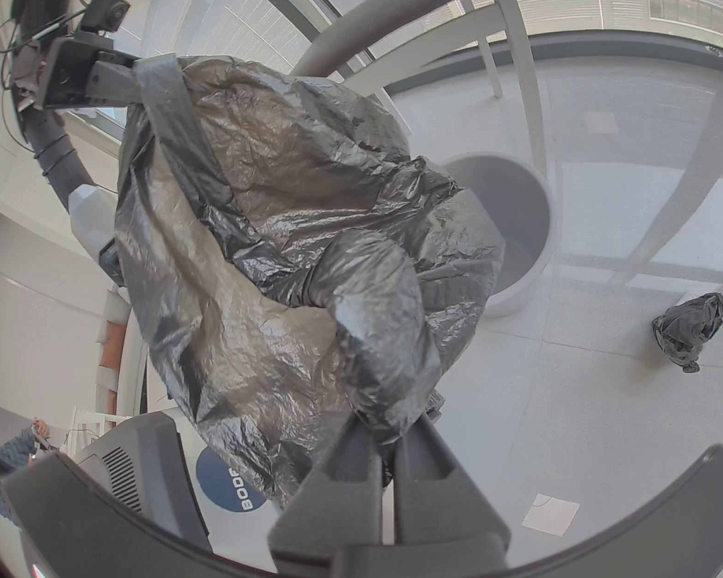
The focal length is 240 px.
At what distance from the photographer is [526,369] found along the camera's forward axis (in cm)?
37.1

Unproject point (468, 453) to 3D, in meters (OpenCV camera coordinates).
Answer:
(0.201, 0.329, 0.394)

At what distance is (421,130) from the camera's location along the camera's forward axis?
2.255ft

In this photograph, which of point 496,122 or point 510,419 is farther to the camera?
point 496,122

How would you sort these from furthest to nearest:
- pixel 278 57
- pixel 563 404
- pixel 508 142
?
1. pixel 278 57
2. pixel 508 142
3. pixel 563 404

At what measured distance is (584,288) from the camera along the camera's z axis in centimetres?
33.1

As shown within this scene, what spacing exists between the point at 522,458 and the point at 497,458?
4.7 cm

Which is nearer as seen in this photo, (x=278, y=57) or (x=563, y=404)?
(x=563, y=404)

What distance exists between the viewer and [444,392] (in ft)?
1.50

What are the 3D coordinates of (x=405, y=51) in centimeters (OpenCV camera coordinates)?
(5.2, -30.9, 22.0)

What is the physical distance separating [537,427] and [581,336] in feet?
0.60

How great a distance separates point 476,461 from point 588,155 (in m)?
0.70

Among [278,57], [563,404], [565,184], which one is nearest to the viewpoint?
[563,404]

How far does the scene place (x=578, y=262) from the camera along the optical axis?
0.34 meters

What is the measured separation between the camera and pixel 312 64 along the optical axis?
0.24 m

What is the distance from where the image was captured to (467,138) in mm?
564

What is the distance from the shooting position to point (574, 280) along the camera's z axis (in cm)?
34.6

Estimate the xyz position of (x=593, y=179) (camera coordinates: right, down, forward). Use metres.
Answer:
(0.494, -0.224, 0.336)

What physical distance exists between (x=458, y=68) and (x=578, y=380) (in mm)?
1022

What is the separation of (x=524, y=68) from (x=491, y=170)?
0.17 meters

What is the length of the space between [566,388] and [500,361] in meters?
0.13

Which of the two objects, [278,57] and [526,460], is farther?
[278,57]

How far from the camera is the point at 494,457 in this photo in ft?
1.19
